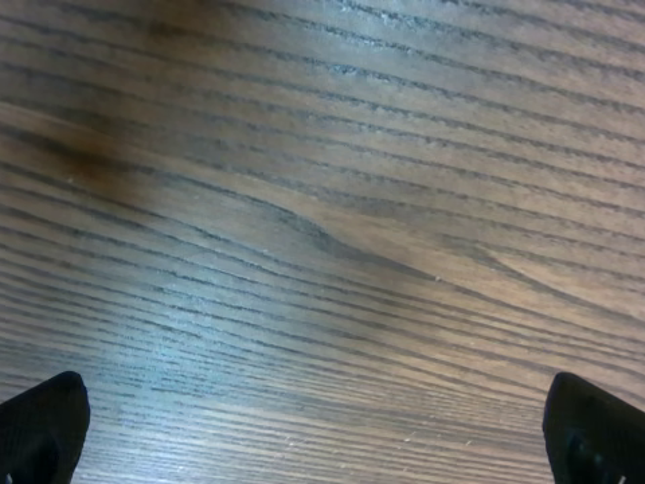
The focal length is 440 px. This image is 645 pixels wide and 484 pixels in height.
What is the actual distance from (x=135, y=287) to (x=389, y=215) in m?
0.080

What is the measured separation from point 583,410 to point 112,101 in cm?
12.4

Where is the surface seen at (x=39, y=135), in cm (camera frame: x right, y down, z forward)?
(-7.2, -2.7, 10.9)

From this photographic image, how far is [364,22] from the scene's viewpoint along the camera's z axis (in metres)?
0.110

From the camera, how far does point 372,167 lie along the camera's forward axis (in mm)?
127

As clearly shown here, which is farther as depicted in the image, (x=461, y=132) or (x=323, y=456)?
(x=323, y=456)

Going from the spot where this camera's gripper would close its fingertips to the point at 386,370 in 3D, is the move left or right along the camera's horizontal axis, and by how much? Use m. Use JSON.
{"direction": "right", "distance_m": 0.028}

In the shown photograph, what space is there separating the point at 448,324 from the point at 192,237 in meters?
0.093

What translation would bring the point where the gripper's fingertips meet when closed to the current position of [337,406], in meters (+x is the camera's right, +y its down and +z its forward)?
(0.010, 0.028, 0.069)

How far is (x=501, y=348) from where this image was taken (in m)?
0.165

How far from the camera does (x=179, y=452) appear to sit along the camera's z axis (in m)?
0.162

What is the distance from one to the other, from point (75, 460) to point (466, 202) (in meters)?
0.120

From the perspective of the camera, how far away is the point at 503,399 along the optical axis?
0.177 m

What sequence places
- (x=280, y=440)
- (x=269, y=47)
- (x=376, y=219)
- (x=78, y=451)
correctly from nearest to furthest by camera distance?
(x=78, y=451)
(x=269, y=47)
(x=376, y=219)
(x=280, y=440)

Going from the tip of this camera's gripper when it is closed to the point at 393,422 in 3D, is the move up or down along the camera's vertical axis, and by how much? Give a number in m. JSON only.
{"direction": "down", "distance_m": 0.037}

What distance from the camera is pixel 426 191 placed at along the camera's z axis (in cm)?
13.3

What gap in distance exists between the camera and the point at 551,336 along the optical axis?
0.166 metres

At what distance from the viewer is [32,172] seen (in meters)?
0.112

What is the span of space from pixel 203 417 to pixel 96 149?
10.0 centimetres

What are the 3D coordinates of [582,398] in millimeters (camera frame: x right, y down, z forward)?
(47, 28, 80)

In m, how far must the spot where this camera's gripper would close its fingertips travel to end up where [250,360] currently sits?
0.058

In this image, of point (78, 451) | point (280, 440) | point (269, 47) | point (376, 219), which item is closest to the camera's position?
point (78, 451)

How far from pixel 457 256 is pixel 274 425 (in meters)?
0.092

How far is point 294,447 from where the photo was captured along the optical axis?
0.558 ft

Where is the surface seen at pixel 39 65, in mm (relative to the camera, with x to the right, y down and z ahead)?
(-68, -43, 102)

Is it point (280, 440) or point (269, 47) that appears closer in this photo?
point (269, 47)
